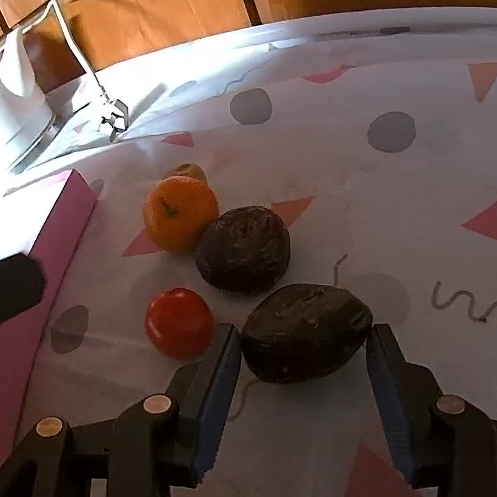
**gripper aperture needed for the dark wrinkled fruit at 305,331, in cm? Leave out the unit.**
4.1

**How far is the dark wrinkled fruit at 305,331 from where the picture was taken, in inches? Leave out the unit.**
4.4

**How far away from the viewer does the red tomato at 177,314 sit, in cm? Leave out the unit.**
14.2

